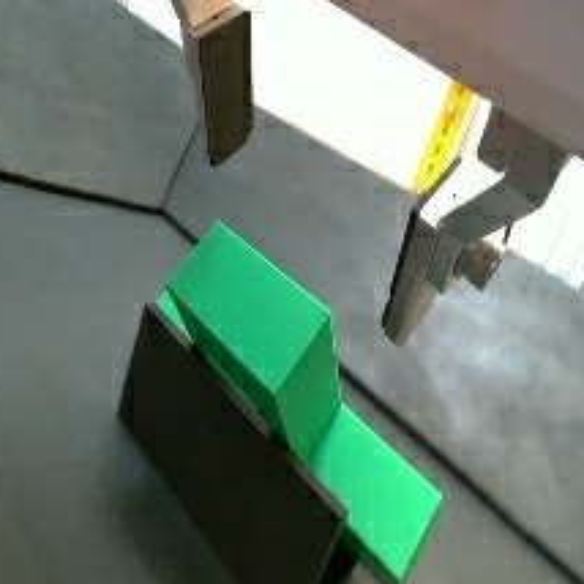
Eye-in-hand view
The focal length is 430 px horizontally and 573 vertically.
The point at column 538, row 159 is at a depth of 87mm.
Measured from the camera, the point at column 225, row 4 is 137mm away.
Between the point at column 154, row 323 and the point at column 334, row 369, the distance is 88mm.
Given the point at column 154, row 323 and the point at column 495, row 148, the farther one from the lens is the point at column 154, row 323.
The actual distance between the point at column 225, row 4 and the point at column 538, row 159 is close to 99mm.
